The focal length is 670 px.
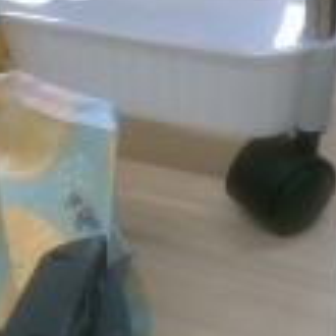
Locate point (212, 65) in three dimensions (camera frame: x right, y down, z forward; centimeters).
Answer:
(1.6, -3.6, 24.5)

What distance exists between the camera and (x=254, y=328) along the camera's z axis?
0.753 feet

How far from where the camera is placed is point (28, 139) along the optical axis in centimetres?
17.4

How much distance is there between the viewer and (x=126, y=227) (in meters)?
0.275

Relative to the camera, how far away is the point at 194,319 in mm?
234

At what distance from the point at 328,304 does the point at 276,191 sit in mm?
46

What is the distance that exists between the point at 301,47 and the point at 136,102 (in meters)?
0.069

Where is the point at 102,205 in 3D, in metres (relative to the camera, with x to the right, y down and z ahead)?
(-0.015, 0.009, 0.156)

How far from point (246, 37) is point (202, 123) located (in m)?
0.087

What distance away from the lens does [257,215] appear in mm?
260

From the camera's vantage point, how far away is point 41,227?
160 millimetres

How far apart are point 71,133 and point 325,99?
0.120 m

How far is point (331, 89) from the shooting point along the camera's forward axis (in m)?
0.253

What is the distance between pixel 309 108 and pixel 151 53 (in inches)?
2.47

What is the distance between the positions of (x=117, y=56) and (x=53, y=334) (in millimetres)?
197

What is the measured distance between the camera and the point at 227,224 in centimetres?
27.6

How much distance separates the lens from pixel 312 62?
0.243 m

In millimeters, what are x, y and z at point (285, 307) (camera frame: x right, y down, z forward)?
(43, 51, 237)

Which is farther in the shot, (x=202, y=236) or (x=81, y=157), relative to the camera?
(x=202, y=236)
